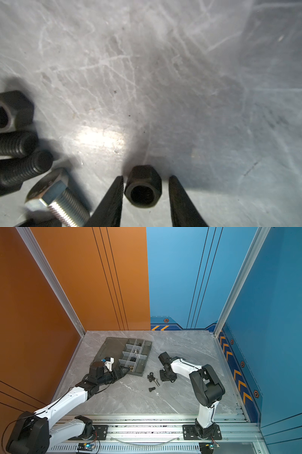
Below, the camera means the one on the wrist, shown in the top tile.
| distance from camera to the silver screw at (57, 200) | 9.0 centimeters |
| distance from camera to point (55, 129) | 9.1 centimeters |
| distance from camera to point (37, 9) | 6.8 centimeters |
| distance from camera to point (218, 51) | 7.1 centimeters |
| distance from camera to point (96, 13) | 6.8 centimeters |
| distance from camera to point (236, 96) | 7.8 centimeters |
